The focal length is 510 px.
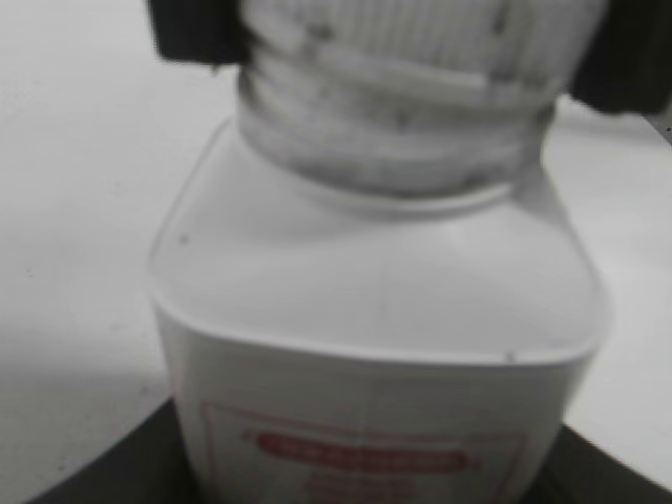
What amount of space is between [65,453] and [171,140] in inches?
6.22

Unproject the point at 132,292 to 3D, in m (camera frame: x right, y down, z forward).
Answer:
(-0.066, 0.019, 0.170)

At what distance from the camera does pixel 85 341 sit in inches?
6.01

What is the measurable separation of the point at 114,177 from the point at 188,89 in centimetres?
9.6

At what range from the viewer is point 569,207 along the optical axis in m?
0.247

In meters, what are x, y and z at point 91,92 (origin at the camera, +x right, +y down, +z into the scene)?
(-0.130, -0.075, 0.277)

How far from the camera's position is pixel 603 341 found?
175mm

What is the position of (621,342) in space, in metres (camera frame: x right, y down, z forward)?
(0.098, 0.037, 0.180)

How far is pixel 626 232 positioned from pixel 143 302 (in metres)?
0.206

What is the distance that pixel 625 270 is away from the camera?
0.213 meters

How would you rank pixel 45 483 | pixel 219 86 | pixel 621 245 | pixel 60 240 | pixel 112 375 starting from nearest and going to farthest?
pixel 45 483, pixel 112 375, pixel 60 240, pixel 621 245, pixel 219 86

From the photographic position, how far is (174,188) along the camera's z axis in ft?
0.713

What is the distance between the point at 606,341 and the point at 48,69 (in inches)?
12.04

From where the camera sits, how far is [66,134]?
241mm

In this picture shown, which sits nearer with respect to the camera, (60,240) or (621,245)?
(60,240)

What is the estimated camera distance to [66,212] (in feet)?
0.647

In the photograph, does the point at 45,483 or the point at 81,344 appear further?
the point at 81,344

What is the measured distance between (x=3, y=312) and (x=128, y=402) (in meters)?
0.053

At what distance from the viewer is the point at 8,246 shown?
0.589ft

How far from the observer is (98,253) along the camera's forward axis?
18.2 centimetres

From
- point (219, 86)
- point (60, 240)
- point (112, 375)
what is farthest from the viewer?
point (219, 86)

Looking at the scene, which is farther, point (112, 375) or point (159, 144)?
point (159, 144)

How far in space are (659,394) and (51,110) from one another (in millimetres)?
282
